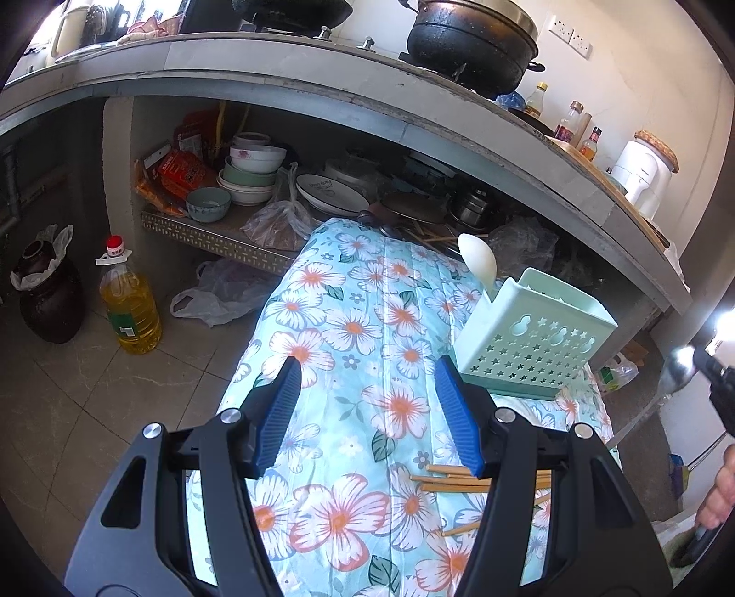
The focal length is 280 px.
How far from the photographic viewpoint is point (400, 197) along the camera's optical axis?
2.261ft

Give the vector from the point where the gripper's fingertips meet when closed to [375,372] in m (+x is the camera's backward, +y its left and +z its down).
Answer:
(-0.139, -0.006, 0.044)

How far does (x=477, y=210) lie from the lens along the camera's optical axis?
840 mm

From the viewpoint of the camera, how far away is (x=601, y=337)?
25.5cm

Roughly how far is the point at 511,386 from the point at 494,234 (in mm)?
462

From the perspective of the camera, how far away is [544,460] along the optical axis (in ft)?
0.197

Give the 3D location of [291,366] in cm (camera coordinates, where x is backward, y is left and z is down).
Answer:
(-10.9, 3.1, 3.0)

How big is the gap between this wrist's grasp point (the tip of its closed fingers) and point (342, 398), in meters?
0.117

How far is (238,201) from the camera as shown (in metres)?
0.623

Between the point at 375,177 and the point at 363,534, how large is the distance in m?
0.801

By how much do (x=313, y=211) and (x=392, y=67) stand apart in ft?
1.261

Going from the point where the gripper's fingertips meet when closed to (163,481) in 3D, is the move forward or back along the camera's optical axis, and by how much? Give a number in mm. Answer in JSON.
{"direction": "back", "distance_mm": 84}

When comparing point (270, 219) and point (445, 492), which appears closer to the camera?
point (445, 492)

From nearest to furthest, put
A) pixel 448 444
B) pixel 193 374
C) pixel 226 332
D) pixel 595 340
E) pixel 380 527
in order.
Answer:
pixel 380 527 < pixel 448 444 < pixel 595 340 < pixel 193 374 < pixel 226 332

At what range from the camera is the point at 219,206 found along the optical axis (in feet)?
1.805

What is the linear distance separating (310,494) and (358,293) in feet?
0.780

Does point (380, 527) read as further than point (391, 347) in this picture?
No

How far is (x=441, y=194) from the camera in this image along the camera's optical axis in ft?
2.687

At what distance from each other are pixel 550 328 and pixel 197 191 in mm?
732

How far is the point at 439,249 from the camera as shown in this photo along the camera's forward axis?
639mm

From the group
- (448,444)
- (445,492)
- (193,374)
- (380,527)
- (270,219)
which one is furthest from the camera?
(193,374)

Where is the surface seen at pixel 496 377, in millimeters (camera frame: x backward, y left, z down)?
(-294, -148, 99)

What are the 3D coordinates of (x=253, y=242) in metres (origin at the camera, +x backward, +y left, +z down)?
(-0.564, 0.249, -0.107)

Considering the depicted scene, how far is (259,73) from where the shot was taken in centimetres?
28.3

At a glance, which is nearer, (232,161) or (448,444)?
(448,444)

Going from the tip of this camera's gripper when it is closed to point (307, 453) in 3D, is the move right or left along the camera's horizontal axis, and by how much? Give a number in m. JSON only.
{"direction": "left", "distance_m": 0.048}

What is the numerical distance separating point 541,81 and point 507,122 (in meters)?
0.682
